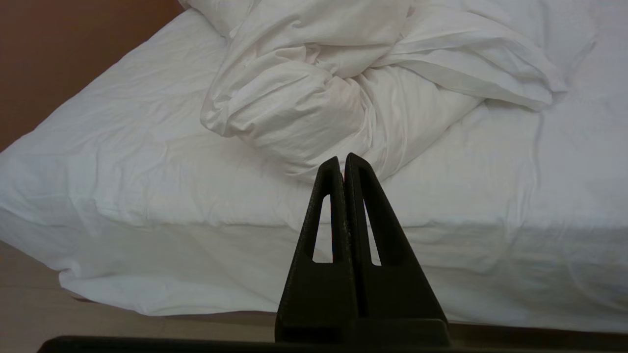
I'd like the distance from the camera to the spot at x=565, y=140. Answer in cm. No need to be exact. 48 centimetres
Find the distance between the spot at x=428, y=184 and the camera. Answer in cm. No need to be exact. 46 centimetres
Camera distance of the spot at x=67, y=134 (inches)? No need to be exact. 25 inches
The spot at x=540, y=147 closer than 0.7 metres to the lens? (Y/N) Y
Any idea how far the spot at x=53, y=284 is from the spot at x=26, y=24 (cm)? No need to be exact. 112 centimetres
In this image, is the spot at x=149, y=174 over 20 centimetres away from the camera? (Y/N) Y
